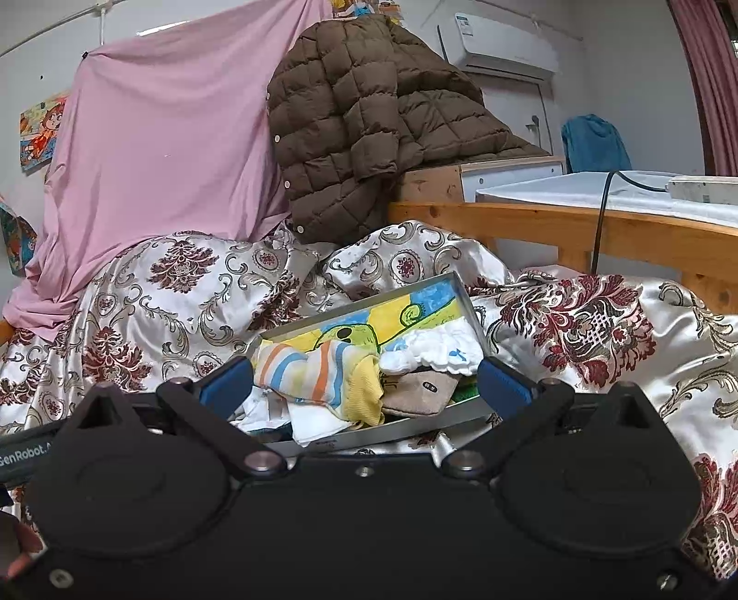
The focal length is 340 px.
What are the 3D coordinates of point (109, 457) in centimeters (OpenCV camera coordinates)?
(-5.1, 3.4, 4.7)

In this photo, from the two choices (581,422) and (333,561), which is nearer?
(333,561)

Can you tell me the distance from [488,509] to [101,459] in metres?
0.072

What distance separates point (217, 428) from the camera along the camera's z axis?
67mm

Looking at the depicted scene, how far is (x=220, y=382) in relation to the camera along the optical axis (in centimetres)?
10.3

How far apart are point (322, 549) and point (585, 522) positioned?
4.1 centimetres

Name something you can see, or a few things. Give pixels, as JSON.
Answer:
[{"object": "striped sock", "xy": [314, 368]}, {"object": "black cable", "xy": [601, 215]}, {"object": "beige pouch", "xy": [419, 392]}, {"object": "tray", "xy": [370, 438]}]

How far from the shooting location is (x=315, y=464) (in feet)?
0.190

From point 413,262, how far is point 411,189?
212mm

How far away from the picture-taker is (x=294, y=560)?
0.036 metres

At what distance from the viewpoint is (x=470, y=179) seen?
0.549 m

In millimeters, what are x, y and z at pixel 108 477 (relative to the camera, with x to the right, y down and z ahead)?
(-48, 35, 42)

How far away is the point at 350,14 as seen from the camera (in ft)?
3.796

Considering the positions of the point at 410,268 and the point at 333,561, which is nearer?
the point at 333,561

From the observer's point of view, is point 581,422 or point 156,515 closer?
point 156,515

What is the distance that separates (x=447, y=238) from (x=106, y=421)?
521mm

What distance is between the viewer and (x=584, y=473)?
47 mm

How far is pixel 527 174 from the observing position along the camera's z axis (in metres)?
0.588
